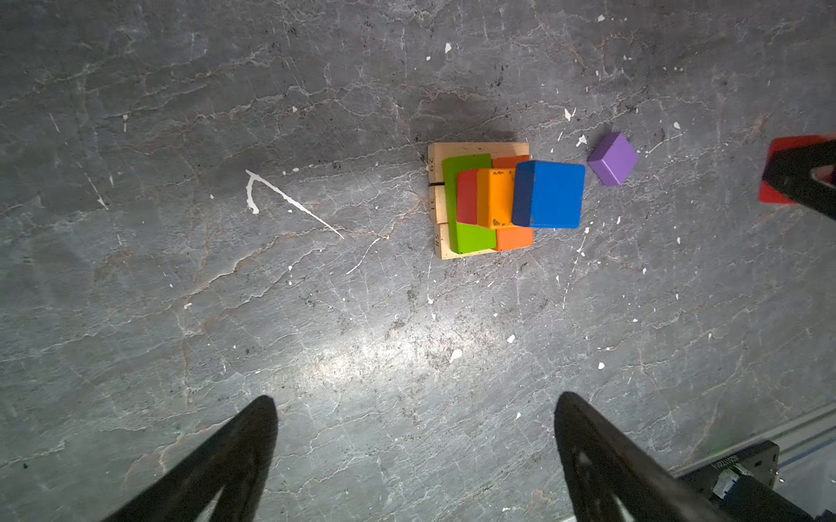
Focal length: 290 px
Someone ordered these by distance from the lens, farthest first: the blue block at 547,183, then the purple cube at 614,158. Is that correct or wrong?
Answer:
Wrong
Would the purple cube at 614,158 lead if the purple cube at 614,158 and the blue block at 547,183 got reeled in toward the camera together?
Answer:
No
